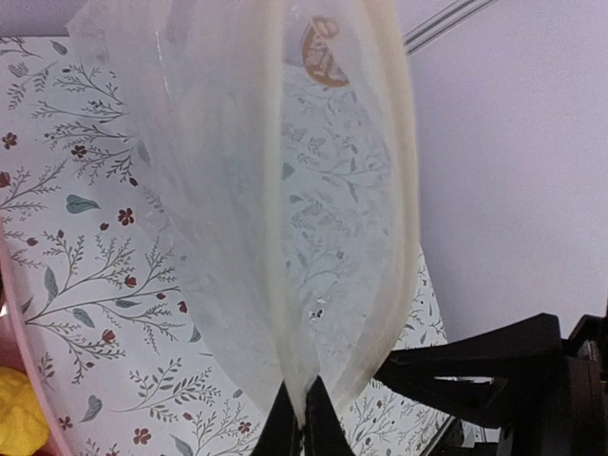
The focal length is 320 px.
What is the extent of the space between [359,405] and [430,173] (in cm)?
45.0

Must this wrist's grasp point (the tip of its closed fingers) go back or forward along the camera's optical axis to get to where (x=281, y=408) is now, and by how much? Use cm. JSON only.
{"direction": "back", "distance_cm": 2.2}

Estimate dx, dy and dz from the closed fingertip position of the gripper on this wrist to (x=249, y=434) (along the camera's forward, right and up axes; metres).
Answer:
(0.185, -0.053, -0.162)

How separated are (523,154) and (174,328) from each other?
59.2 centimetres

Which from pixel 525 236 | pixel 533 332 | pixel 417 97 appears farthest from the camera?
pixel 417 97

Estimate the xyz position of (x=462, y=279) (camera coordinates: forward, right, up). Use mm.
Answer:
(592, 325, -113)

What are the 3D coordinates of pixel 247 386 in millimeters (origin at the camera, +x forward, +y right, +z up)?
(288, -52, -159)

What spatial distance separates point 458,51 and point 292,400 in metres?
0.659

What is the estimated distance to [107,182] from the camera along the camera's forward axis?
267 millimetres

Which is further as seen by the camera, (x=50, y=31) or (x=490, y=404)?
(x=50, y=31)

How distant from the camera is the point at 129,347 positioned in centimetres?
23.9

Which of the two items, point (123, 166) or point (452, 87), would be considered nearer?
point (123, 166)

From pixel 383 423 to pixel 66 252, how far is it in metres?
0.449

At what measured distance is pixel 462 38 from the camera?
50.5cm

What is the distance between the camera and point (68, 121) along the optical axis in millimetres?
252

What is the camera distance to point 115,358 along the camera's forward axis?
0.227 metres

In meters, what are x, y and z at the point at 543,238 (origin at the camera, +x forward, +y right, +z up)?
(0.468, 0.435, -0.027)

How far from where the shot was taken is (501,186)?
1.686 ft

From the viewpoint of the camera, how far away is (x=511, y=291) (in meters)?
0.522

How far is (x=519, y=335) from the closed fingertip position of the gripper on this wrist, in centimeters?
8.1

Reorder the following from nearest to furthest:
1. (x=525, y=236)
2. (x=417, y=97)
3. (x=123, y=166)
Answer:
(x=123, y=166) → (x=525, y=236) → (x=417, y=97)

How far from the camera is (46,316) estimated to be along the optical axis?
0.199 metres

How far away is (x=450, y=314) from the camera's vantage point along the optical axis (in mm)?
616

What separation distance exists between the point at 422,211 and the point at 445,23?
1.271 ft

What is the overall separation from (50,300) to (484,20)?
757 millimetres

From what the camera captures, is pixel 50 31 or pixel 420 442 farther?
pixel 420 442

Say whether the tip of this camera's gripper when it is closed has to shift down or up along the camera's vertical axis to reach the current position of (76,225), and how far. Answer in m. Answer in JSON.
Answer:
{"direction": "up", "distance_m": 0.050}
